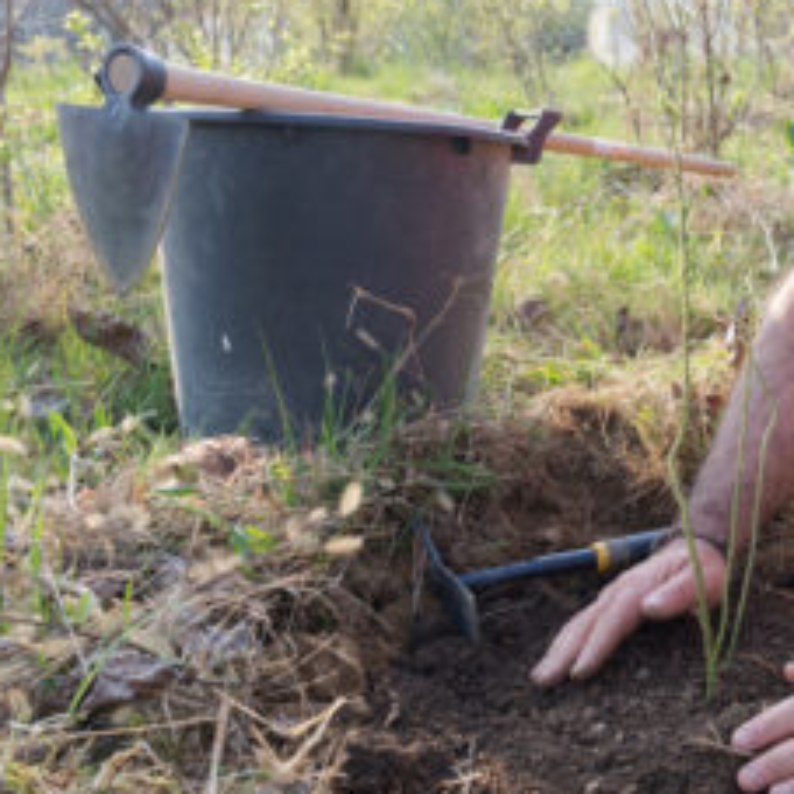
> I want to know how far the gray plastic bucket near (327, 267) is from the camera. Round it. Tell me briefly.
About 5 ft from the camera.
